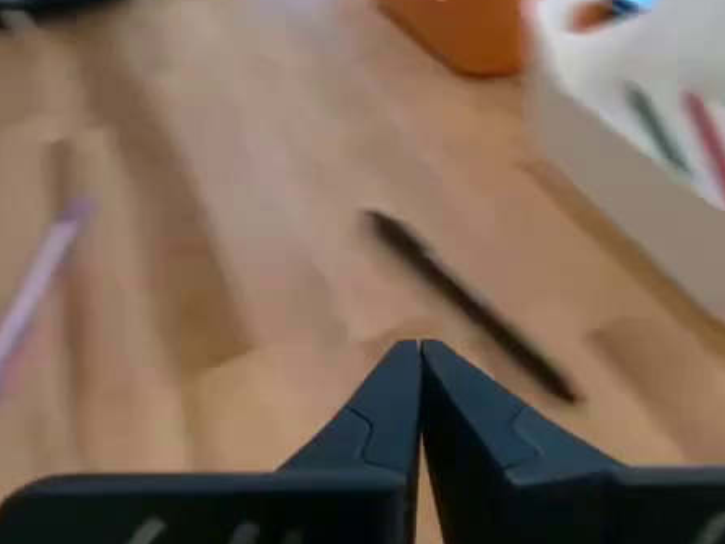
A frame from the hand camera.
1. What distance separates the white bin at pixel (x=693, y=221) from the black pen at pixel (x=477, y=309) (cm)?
The black pen at pixel (x=477, y=309) lies at a distance from the white bin at pixel (x=693, y=221) of about 9.8 cm.
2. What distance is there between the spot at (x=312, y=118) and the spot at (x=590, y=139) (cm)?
A straight line from the spot at (x=312, y=118) to the spot at (x=590, y=139) would be 18.3 cm long.
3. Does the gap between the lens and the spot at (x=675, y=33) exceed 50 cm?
No.
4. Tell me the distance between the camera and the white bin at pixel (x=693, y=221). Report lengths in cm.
From where the picture was taken, the white bin at pixel (x=693, y=221) is about 21.6 cm away.
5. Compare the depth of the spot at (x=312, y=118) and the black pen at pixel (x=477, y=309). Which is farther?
Comparing the spot at (x=312, y=118) with the black pen at pixel (x=477, y=309), the object at greater depth is the spot at (x=312, y=118).
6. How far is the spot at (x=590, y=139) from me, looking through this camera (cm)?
The spot at (x=590, y=139) lies at roughly 25.9 cm from the camera.
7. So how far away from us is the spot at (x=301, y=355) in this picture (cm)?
In camera coordinates, the spot at (x=301, y=355) has a depth of 24.5 cm.
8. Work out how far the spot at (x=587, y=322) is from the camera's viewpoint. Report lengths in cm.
The scene depth at the spot at (x=587, y=322) is 24.2 cm.
